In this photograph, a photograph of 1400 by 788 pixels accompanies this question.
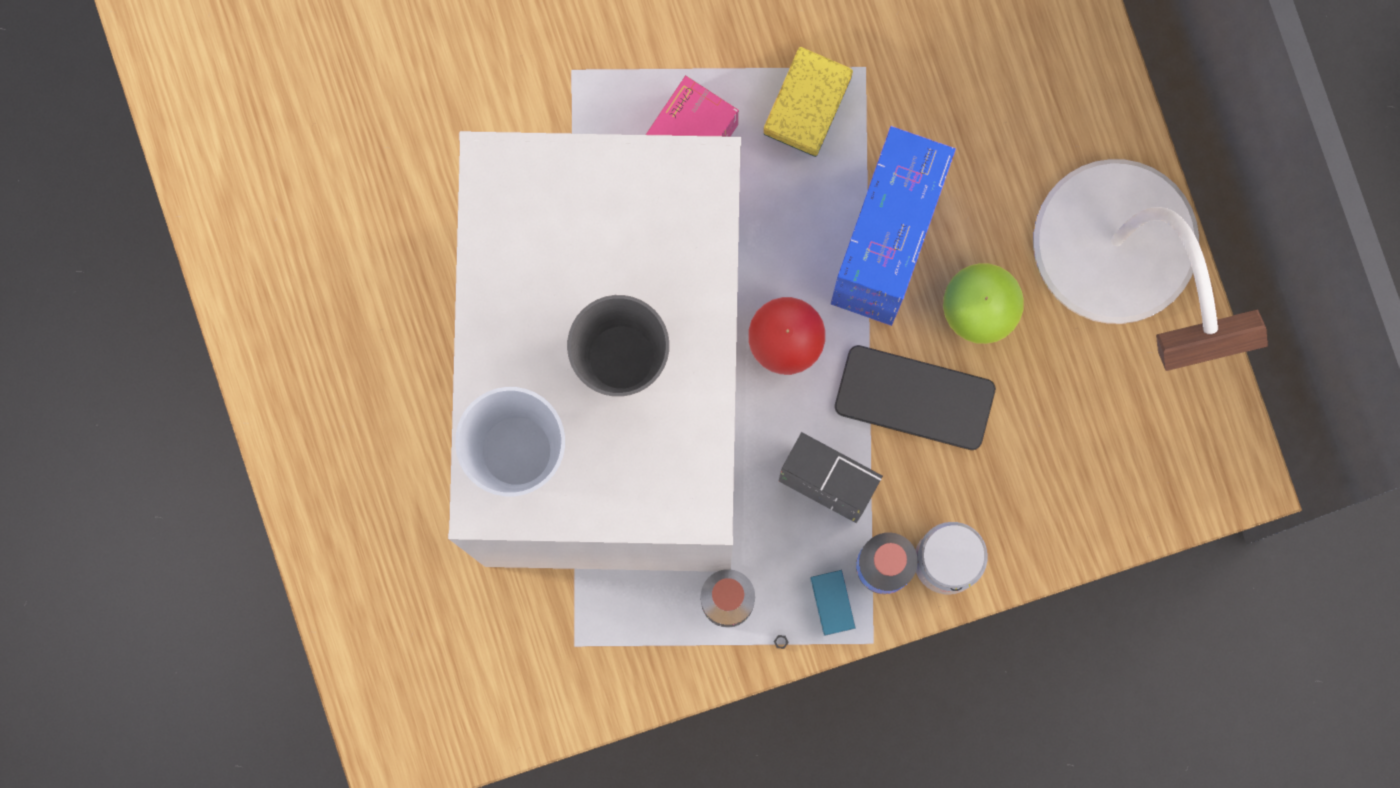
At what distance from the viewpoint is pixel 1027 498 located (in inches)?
139.36

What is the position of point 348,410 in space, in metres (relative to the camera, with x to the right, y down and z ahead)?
(-0.341, 0.016, 3.551)

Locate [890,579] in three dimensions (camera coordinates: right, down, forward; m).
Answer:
(0.178, 0.174, 3.424)

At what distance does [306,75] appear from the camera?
358.3 cm

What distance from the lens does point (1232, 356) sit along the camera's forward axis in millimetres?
3552

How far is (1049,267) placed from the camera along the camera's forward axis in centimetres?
354.3

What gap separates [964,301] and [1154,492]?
267mm

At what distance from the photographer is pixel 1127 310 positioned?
3.539 m

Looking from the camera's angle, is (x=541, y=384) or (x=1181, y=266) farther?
(x=1181, y=266)

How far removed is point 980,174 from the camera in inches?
140.56

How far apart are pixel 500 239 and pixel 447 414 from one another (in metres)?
0.501

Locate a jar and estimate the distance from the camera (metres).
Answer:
(951,558), 3.435 metres

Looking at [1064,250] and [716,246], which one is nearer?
[716,246]

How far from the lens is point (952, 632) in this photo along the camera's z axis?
4.296 meters

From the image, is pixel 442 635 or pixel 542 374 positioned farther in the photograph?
pixel 442 635

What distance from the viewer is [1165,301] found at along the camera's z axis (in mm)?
3540

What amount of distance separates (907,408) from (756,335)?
0.551ft

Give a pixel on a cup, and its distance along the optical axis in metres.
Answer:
[618,345], 3.065 metres

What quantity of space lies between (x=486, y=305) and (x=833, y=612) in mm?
602
